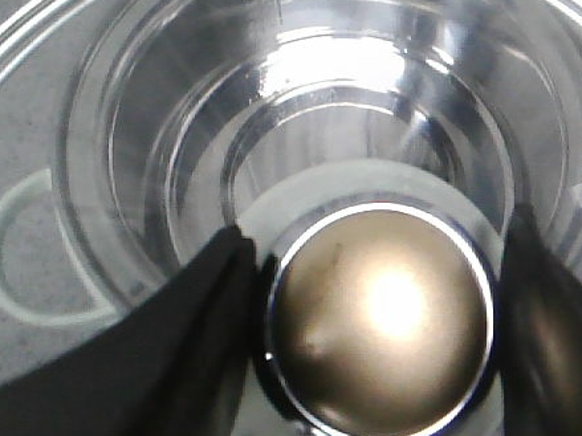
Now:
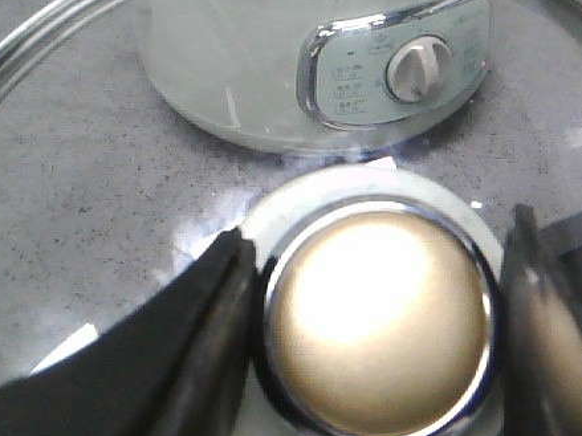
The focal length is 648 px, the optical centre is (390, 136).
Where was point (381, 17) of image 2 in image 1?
hidden
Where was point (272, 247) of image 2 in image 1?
moved
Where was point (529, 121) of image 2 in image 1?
out of view
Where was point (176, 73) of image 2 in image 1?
hidden
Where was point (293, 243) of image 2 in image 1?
moved
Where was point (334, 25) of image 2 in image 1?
hidden
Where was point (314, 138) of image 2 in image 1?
out of view
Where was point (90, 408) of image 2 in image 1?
on the gripper
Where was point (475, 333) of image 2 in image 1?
moved
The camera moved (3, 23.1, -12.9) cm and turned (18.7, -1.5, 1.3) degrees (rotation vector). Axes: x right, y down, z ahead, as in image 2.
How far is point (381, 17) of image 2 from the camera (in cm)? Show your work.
In image 1: hidden, so can't triangulate
Depth ≈ 32.8 cm
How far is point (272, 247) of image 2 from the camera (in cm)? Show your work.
In image 1: it moved, so can't triangulate
Depth ≈ 11.6 cm
